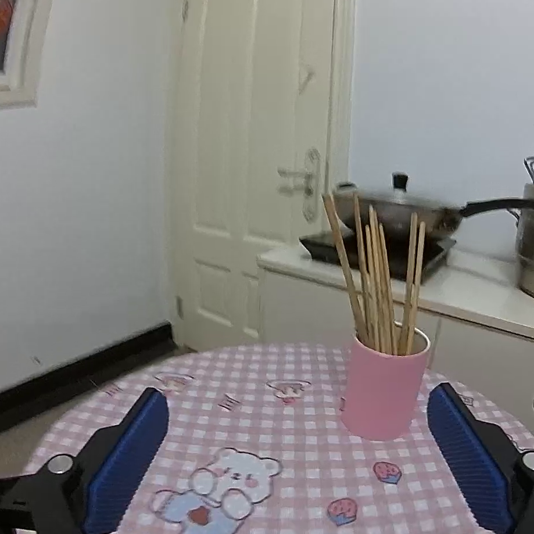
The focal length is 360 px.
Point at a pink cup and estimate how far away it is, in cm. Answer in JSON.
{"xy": [380, 398], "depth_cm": 33.4}
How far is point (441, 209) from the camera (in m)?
0.663
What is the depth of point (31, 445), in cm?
104.6
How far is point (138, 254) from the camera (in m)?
1.635
